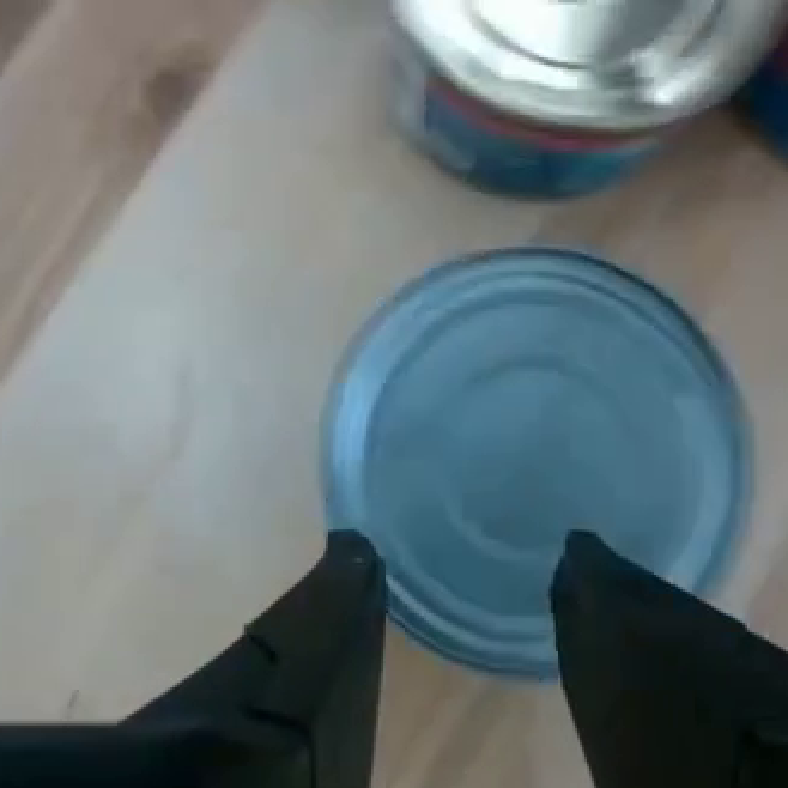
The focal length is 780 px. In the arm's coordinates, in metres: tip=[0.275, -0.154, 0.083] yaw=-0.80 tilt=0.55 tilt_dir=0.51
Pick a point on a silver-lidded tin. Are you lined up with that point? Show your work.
Silver-lidded tin: pixel (542, 456)
Spot straight below the gripper: (413, 575)
Offset right in the image ≈ 0.027 m
Offset up in the image ≈ 0.023 m
Image right, in the arm's axes = (cos(yaw), sin(yaw)) = (cos(-0.80), sin(-0.80)) = (0.697, -0.717)
Image up, in the arm's axes = (-sin(yaw), cos(yaw)) = (0.717, 0.697)
Move = offset right × image right + offset up × image up = 0.027 × (0.697, -0.717) + 0.023 × (0.717, 0.697) = (0.035, -0.003) m
Goal = tip + move = (0.275, -0.154) + (0.035, -0.003) = (0.310, -0.157) m
Distance to move = √(0.035² + (-0.003)²) = 0.035 m
Lined up (within 0.02 m)? 0.035 ≥ 0.02, so no
